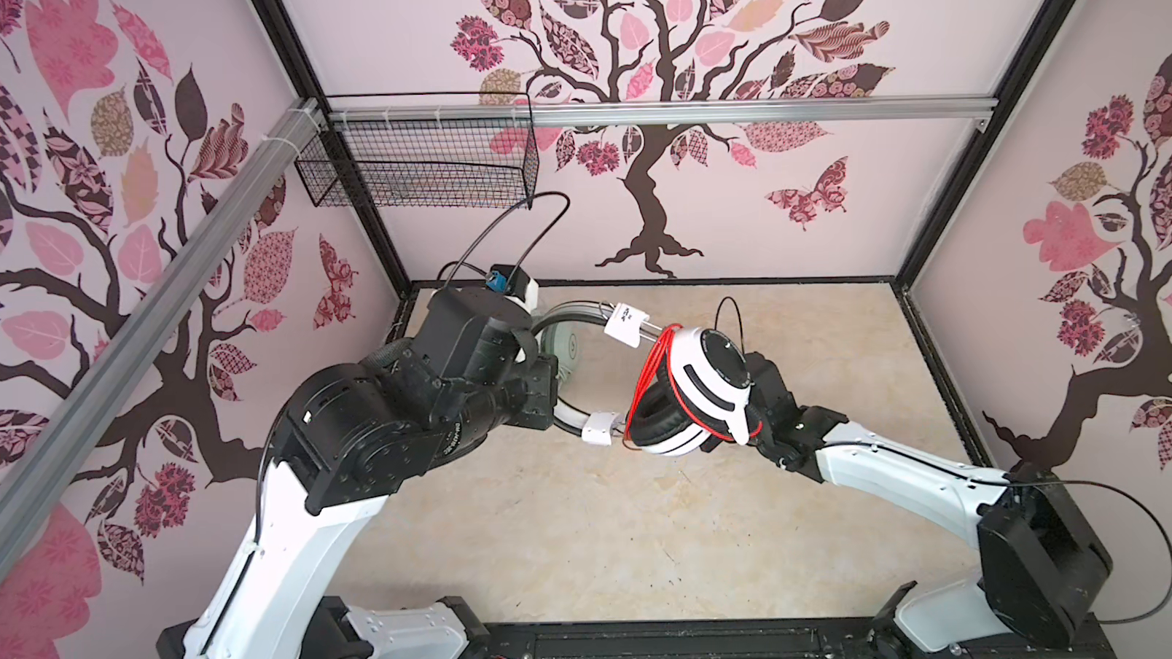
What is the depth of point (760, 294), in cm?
121.9
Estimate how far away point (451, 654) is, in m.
0.621
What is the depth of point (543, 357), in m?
0.484
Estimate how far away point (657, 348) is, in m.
0.483
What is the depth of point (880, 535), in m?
0.859
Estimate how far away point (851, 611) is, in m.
0.802
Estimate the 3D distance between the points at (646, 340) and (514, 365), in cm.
12.3
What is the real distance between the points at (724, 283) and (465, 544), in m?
0.763
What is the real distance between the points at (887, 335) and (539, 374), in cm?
91.8
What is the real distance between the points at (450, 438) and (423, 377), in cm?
5.3
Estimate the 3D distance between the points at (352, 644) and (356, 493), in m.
0.217
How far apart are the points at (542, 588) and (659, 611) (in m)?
0.185
